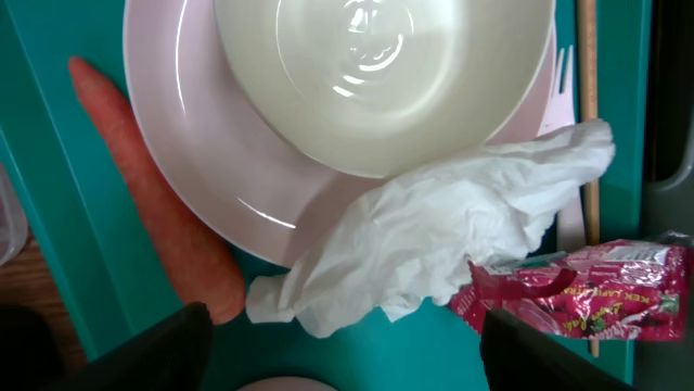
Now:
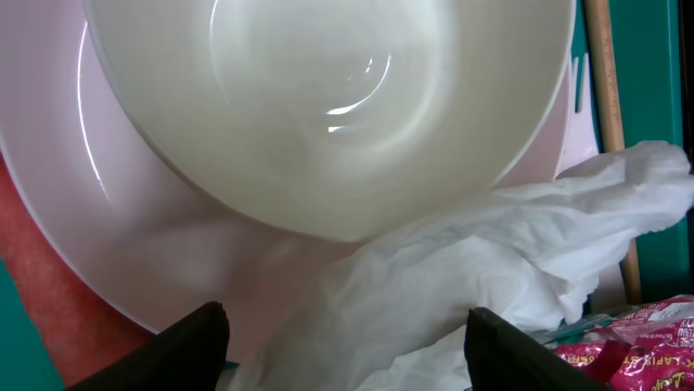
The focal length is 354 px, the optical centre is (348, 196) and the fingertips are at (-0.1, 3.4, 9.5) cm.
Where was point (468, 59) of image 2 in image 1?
[475, 47]
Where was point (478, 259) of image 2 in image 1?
[468, 196]
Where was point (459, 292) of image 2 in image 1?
[453, 214]
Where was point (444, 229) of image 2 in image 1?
[444, 171]
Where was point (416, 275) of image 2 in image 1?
[425, 201]
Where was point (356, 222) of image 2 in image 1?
[382, 164]
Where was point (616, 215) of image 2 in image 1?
[559, 166]
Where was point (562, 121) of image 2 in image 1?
[544, 97]
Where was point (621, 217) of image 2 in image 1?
[562, 168]
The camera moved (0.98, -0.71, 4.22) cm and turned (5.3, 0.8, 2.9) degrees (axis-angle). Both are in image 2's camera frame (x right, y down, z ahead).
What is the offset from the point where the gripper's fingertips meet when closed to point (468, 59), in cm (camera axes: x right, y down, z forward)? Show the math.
Same point in image 1: (475, 47)
Lens distortion: small
Without the rotation = (475, 47) rotated by (-5.3, -0.8, -2.9) degrees = (459, 79)
Shift in y = 79 - 59 = 20 px
Pixels from centre = 79 - 196 = -117 px
Depth = (focal length * move down - pixels from centre * move ahead) / shift = (354 * (-0.71) - (-117) * 4.22) / 20 = (-251.34 - (-493.74)) / 20 = 242.4 / 20 = 12.1 cm
Right of the camera = (x - centre x) * depth / focal length = (468 - 348) * 12.1 / 354 = 4.1 cm
Down from the camera = (y - centre y) * depth / focal length = (59 - 196) * 12.1 / 354 = -4.7 cm
Offset = (right, down, depth) - fingertips = (4.1, -4.7, 12.1) - (-0.1, 3.4, 9.5) = (4.2, -8.1, 2.6) cm
Is that point where the fingertips would close? no
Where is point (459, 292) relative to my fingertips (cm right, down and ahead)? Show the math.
Same point in image 1: (453, 214)
Lens distortion: small
Without the rotation = (453, 214) rotated by (-5.3, -0.8, -2.9) degrees = (450, 242)
Shift in y = 242 - 292 = -50 px
Pixels from centre = 242 - 196 = 46 px
Depth = (focal length * move down - pixels from centre * move ahead) / shift = (354 * (-0.71) - 46 * 4.22) / (-50) = (-251.34 - 194.12) / (-50) = -445.46 / (-50) = 8.9 cm
Right of the camera = (x - centre x) * depth / focal length = (459 - 348) * 8.9 / 354 = 2.8 cm
Down from the camera = (y - centre y) * depth / focal length = (292 - 196) * 8.9 / 354 = 2.4 cm
Offset = (right, down, depth) - fingertips = (2.8, 2.4, 8.9) - (-0.1, 3.4, 9.5) = (2.9, -1.0, -0.6) cm
Is that point where the fingertips would close? maybe
